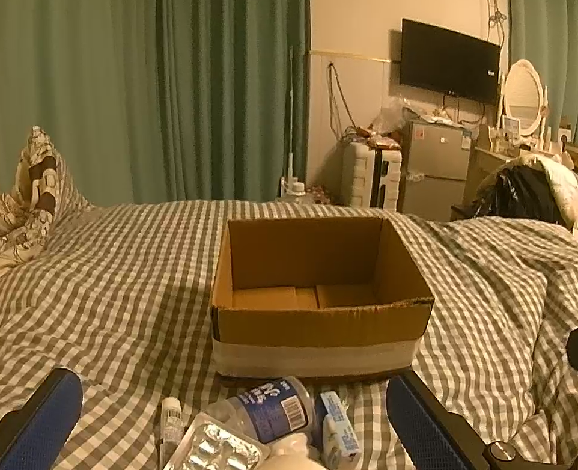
depth excess of point (385, 56) over point (477, 377) (mm): 1723
plastic bottle pixel: (271, 408)
point (89, 311) distance from the foil pill blister located at (208, 469) (mm): 290
point (355, 457) to point (335, 287) straight line (mm): 293
